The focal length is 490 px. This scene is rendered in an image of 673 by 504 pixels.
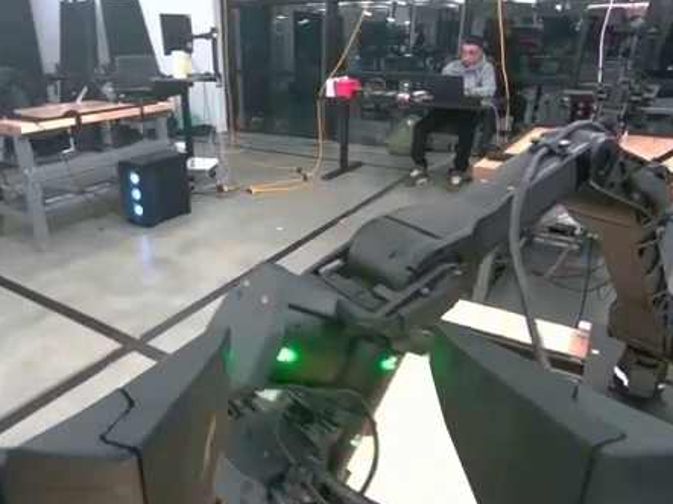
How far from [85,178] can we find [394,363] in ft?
13.854

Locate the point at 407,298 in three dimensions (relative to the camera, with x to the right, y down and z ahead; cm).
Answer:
(4.4, 2.9, 31.3)

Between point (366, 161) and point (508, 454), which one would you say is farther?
point (366, 161)

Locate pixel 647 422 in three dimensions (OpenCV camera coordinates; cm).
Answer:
(4.0, 2.2, 6.7)

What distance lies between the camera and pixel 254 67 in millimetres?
5766

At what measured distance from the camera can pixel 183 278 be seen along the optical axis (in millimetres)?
3014

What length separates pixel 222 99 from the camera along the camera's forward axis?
554.8cm

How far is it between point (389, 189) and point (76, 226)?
2.832m

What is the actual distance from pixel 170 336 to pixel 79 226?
6.274ft

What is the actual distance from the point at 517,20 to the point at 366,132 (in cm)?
193.8

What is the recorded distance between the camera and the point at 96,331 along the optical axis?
243.7 centimetres

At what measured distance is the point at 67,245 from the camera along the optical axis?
3443 millimetres

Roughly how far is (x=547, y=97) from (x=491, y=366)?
15.298 feet

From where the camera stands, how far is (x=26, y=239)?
11.481 ft

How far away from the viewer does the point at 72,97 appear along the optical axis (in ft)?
12.472

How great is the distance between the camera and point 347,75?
17.573 feet

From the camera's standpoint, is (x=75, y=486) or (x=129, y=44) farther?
(x=129, y=44)

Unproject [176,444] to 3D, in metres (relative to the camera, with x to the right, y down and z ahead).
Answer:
(-0.022, 0.027, 0.067)

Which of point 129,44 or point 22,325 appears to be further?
point 129,44

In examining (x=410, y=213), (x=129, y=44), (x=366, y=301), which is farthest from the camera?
(x=129, y=44)

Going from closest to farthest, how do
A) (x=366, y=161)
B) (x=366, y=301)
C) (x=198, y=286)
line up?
(x=366, y=301) < (x=198, y=286) < (x=366, y=161)

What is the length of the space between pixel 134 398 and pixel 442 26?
18.119 ft

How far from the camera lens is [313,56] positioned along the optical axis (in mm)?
5516
